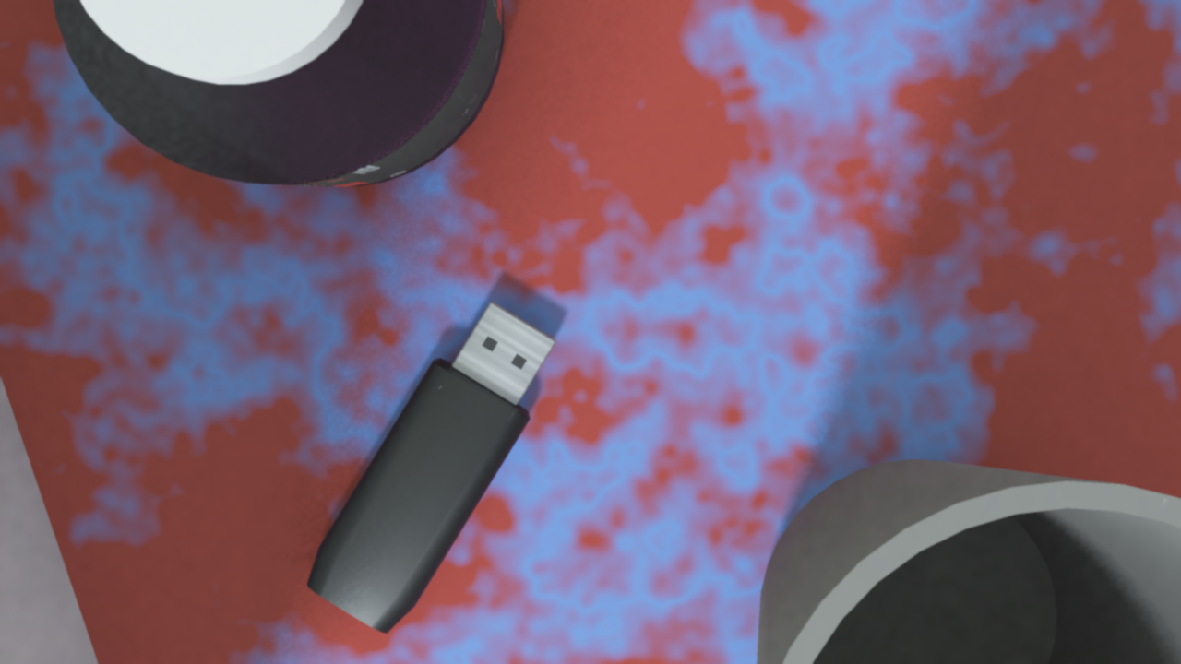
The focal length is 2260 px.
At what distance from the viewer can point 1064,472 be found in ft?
1.184

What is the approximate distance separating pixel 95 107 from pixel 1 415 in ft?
0.166

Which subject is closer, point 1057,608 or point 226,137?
point 226,137

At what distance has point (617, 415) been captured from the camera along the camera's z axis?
0.359 meters

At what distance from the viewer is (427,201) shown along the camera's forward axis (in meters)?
0.357

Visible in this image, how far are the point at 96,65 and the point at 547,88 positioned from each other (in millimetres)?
112

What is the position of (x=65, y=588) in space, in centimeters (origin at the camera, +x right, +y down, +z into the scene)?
(-8.3, 4.1, 35.6)

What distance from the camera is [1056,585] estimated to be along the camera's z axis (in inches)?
13.99

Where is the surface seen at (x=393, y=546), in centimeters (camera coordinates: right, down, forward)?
(-3.1, 3.3, 35.1)

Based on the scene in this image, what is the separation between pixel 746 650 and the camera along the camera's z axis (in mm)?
362

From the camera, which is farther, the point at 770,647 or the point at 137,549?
the point at 137,549

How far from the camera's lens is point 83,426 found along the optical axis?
35.9cm

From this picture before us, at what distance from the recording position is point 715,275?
0.358 m

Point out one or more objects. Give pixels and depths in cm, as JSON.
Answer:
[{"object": "USB stick", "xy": [430, 472], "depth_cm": 35.0}]

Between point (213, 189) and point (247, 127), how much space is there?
108 millimetres

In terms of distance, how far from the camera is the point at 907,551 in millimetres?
248

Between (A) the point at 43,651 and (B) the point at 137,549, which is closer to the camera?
(A) the point at 43,651

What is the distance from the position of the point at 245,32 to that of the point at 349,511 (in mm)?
141
